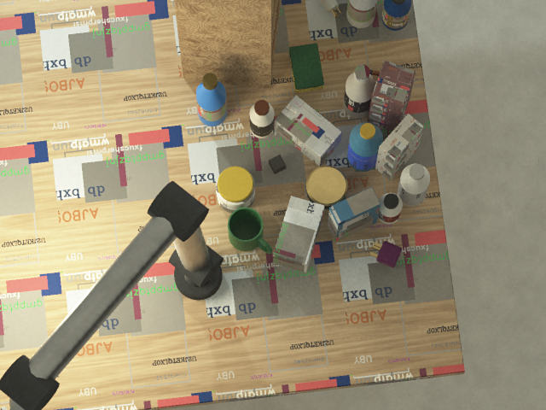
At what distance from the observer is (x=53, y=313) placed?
4649 mm

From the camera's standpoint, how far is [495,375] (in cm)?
535.1

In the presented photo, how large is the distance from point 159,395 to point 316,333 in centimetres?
34.0

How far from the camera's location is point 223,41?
448.0cm

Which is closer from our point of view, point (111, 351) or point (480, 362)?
point (111, 351)

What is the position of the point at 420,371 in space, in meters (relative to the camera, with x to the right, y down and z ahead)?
(0.296, 0.335, 4.624)

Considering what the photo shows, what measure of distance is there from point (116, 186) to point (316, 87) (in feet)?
1.51

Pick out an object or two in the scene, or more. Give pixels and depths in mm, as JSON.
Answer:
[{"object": "sponge", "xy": [306, 67], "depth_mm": 4741}, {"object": "box", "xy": [299, 234], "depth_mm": 4610}]

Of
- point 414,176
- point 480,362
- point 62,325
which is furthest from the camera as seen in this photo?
point 480,362

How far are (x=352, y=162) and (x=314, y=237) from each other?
190 millimetres

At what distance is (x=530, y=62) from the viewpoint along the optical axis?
5530mm

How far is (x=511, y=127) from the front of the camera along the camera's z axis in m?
5.49

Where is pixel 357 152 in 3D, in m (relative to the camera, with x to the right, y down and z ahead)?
(0.168, -0.105, 4.595)

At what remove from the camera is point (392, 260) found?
15.234 ft

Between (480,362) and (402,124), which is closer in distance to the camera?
(402,124)

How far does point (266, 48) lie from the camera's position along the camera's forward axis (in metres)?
4.49

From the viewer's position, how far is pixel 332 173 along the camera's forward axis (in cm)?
468.4

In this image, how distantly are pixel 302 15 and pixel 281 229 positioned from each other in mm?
483
